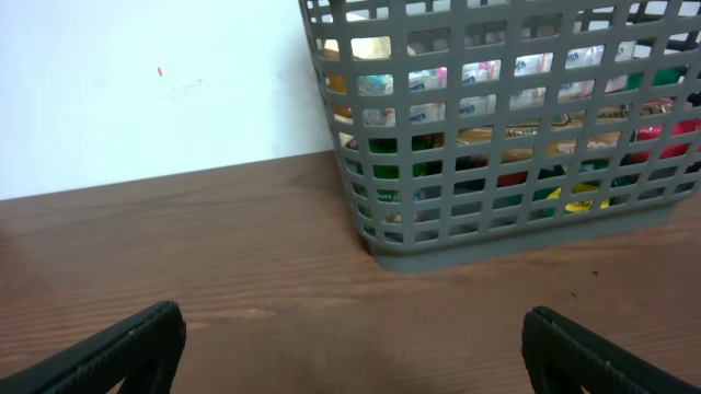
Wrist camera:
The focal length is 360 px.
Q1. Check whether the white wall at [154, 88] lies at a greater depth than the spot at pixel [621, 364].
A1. Yep

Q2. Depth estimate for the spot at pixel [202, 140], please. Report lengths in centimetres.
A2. ~59.3cm

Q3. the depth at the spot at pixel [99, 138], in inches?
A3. ~22.6in

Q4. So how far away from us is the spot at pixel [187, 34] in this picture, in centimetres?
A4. ~51.0cm

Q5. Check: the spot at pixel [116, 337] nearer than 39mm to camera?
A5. Nope

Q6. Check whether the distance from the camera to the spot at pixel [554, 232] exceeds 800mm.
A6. Nope

